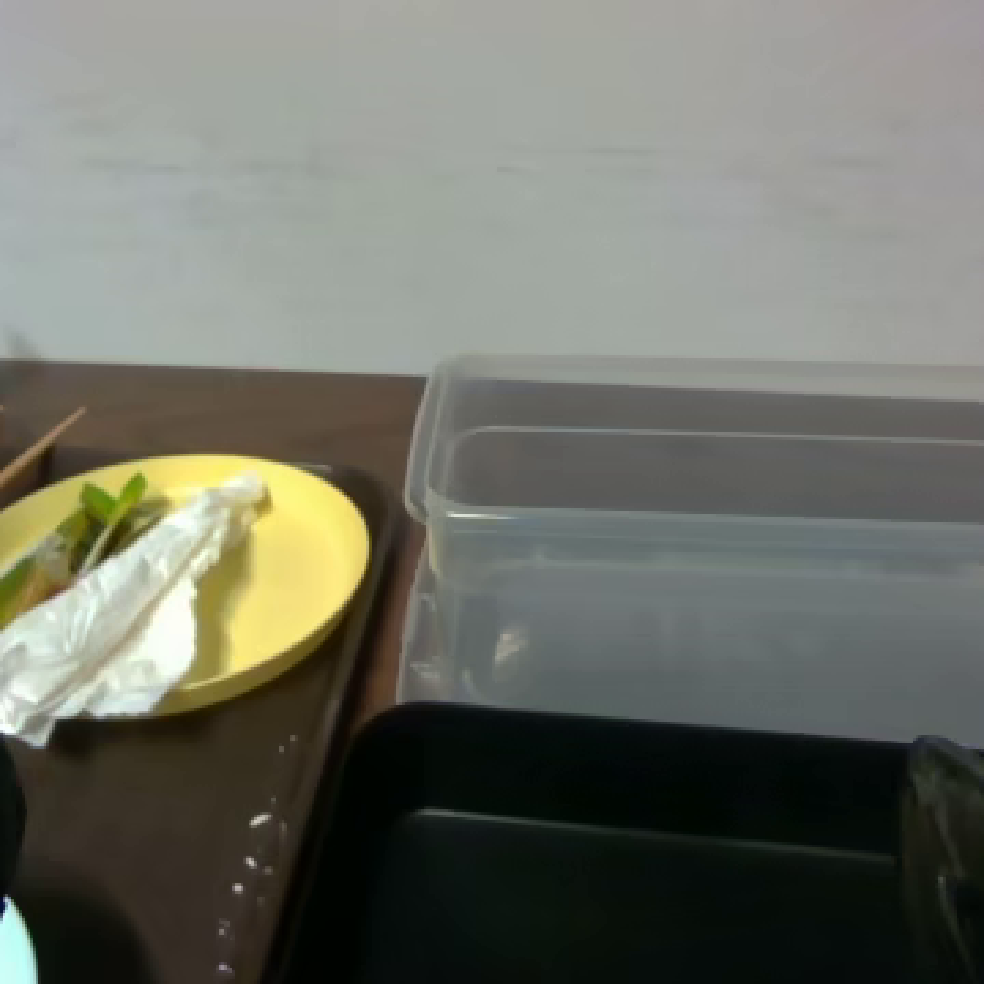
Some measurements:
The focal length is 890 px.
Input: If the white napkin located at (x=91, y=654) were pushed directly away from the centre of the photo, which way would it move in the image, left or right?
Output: Left.
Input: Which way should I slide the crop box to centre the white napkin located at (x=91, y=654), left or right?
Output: Left.
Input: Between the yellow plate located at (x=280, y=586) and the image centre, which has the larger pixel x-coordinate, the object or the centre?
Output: The centre.
